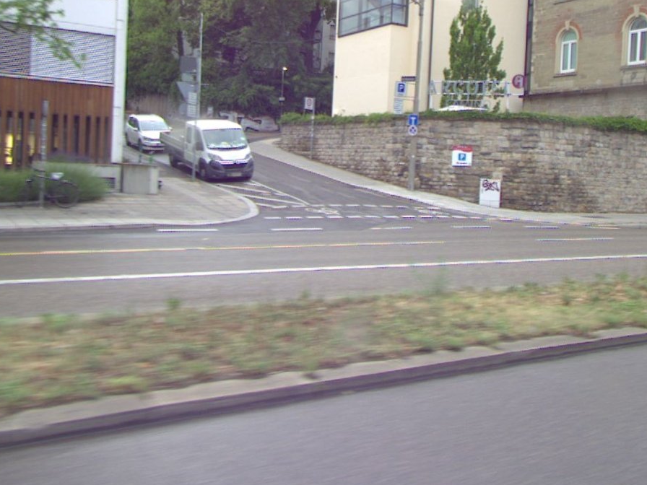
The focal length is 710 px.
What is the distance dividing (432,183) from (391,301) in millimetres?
23567

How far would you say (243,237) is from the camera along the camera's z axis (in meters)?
15.0

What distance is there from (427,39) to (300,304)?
34.2 meters

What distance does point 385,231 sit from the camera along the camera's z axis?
1789 centimetres

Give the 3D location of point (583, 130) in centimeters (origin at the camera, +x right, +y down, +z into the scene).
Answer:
(1116, -467, 3078)

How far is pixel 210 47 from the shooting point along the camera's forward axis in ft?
177

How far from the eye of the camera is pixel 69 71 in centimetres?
2655

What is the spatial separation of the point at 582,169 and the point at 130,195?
64.0ft

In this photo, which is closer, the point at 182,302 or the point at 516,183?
the point at 182,302

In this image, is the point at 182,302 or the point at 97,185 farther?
the point at 97,185

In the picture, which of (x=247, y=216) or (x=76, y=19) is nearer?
(x=247, y=216)

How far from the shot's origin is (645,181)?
33.1 meters

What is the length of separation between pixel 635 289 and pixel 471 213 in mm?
15178

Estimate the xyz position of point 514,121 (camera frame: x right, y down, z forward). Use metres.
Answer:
(7.79, -4.78, 29.19)

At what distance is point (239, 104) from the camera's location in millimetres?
51661

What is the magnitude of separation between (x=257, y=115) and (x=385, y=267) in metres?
42.5

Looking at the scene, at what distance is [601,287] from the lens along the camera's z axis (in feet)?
28.9

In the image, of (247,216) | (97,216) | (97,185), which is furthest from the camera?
(97,185)

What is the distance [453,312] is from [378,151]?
2555 cm

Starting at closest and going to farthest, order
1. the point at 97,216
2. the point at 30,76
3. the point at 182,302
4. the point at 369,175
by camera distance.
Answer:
the point at 182,302, the point at 97,216, the point at 30,76, the point at 369,175

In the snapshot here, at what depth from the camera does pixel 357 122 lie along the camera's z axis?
110 ft

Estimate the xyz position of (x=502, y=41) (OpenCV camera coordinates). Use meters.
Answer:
(10.54, -11.38, 41.47)

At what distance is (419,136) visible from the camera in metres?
30.2
